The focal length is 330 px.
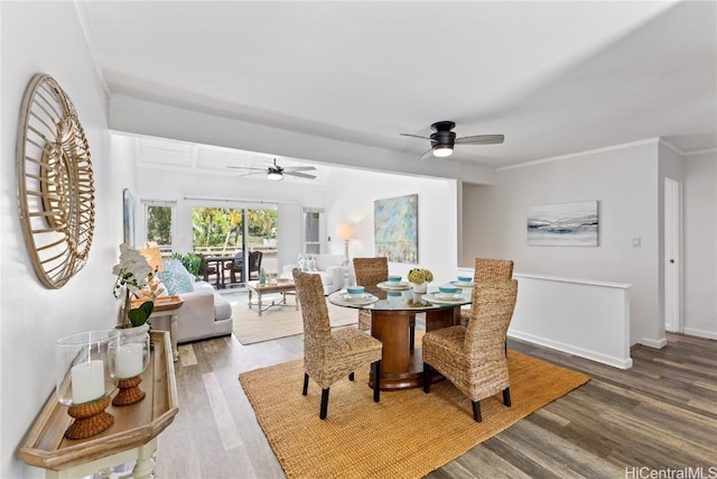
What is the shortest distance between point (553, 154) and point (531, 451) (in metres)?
3.88

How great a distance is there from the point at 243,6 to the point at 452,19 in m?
1.03

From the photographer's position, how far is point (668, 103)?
2799 millimetres

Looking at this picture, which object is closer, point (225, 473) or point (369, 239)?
point (225, 473)

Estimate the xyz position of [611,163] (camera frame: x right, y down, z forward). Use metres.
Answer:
(3.19, -0.96, 4.18)

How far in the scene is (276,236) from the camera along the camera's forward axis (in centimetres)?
796

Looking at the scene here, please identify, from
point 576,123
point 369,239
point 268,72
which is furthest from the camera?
point 369,239

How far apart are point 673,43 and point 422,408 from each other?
9.26ft

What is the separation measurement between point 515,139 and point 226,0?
3366 mm

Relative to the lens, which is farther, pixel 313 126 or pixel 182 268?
pixel 182 268

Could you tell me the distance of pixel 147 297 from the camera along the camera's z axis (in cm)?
339

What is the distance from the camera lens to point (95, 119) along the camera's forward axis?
2.08 m

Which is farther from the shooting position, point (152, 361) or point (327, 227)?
point (327, 227)

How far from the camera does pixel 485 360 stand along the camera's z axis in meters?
2.38

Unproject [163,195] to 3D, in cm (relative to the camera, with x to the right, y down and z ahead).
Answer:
(-386, -86, 653)

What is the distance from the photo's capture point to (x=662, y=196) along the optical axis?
12.7ft

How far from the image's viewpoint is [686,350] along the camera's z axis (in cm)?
379

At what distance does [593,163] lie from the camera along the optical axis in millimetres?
4352

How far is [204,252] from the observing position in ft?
23.6

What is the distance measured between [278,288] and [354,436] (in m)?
3.57

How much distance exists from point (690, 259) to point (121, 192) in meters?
6.81

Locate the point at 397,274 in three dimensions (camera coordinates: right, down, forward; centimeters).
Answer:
(73, 65, 623)

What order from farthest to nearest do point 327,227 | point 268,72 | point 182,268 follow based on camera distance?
point 327,227, point 182,268, point 268,72
